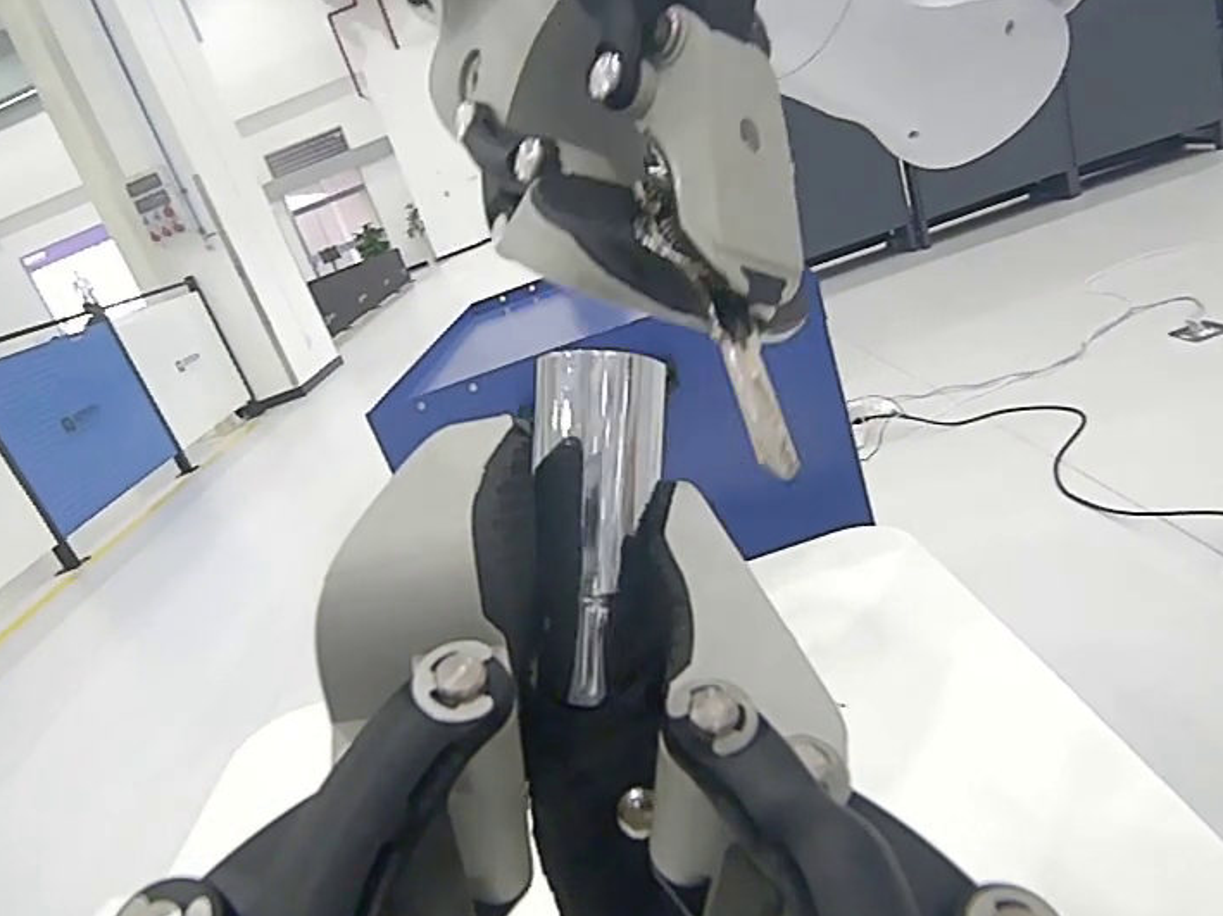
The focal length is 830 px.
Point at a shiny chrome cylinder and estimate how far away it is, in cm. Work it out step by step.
Pixel: (601, 399)
Opposite edges: (590, 705), (603, 351)
Size in the image = √((603 − 590)² + (705 − 351)²) = 354 px
Actual size ≈ 5.0 cm
Depth = focal length × actual size ÷ size in the image = 830 × 5.0 ÷ 354 = 11.7 cm
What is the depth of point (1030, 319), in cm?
280.0
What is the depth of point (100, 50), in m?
5.222
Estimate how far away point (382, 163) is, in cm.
764.4
